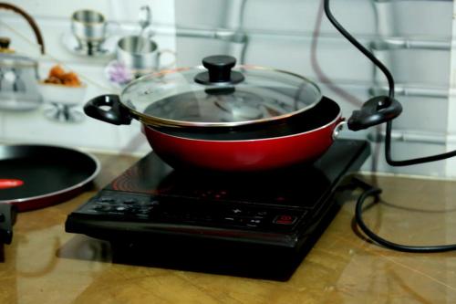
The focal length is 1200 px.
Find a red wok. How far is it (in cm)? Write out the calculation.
Location: (232, 116)
Edges: (84, 108), (388, 116)
Size in the image = √((388 − 84)² + (116 − 108)²) = 304 px
True size ≈ 36.2 cm
Distance from the camera = focal length × true size ÷ size in the image = 1200 × 36.2 ÷ 304 = 142.9 cm
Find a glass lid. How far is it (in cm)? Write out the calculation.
Location: (219, 94)
Edges: (120, 98), (319, 92)
Size in the image = √((319 − 120)² + (98 − 92)²) = 199 px
True size ≈ 24.3 cm
Distance from the camera = focal length × true size ÷ size in the image = 1200 × 24.3 ÷ 199 = 146.5 cm
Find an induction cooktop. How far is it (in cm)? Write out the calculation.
Location: (219, 214)
Edges: (66, 227), (334, 203)
Size in the image = √((334 − 66)² + (227 − 203)²) = 269 px
True size ≈ 30.9 cm
Distance from the camera = focal length × true size ÷ size in the image = 1200 × 30.9 ÷ 269 = 137.8 cm
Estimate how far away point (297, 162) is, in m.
1.409
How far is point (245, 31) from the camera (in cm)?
161.4
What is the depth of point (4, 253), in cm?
140.4
